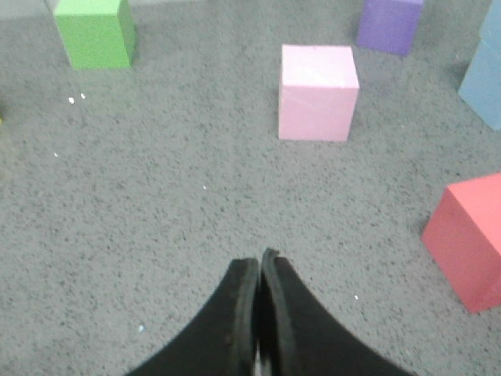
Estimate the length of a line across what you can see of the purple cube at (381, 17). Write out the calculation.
Real span ~ 5.9 cm
Opposite edges: (361, 14), (417, 25)
Span in pixels = sqrt((417 - 361)**2 + (25 - 14)**2) = 57 px
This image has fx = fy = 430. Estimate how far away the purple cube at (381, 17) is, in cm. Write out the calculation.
Depth = focal length * real span / span in pixels = 430 * 5.9 / 57 = 44.5 cm
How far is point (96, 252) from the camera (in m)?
0.312
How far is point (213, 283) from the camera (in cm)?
29.7
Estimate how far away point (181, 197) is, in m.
0.347
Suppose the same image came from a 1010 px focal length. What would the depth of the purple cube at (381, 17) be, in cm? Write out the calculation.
Depth = focal length * real span / span in pixels = 1010 * 5.9 / 57 = 104.5 cm
